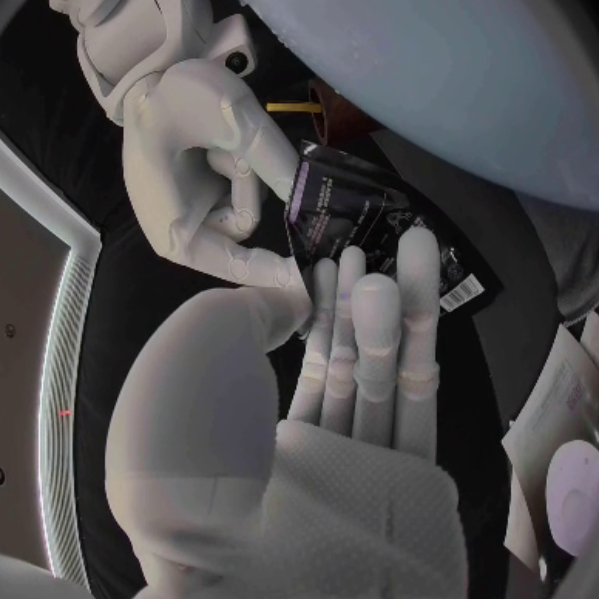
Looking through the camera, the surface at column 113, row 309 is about 78.6 cm away.
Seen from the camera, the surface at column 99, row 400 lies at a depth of 62.8 cm.
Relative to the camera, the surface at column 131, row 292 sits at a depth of 77.4 cm.
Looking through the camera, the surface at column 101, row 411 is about 60.7 cm away.
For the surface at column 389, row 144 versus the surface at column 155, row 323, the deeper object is the surface at column 155, row 323.
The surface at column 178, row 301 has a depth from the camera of 66.7 cm.
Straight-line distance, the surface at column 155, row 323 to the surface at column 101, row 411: 47.3 cm.
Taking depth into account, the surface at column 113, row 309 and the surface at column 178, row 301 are 51.0 cm apart.
